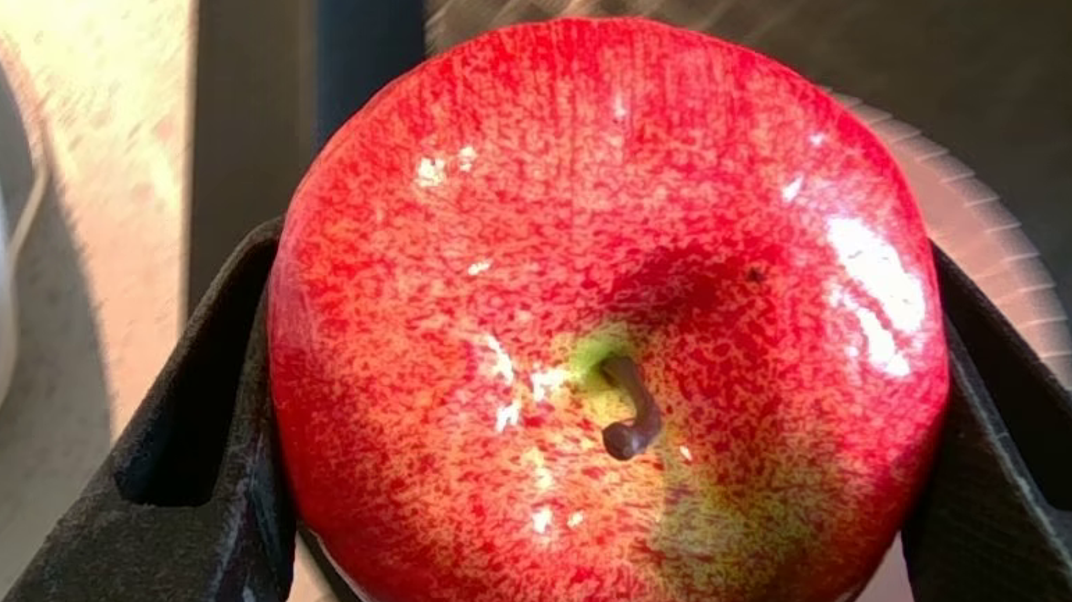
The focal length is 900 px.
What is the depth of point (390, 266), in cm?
8.0
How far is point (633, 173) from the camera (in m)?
0.079
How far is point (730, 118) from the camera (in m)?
0.081
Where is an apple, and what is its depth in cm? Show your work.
Pixel: (612, 352)
Edge pixels: (277, 414), (940, 313)
Size in pixels = sqrt((940 - 277)**2 + (414 - 313)**2) = 671 px
True size ~ 6.3 cm
Distance = focal length * true size / size in pixels = 900 * 6.3 / 671 = 8.5 cm
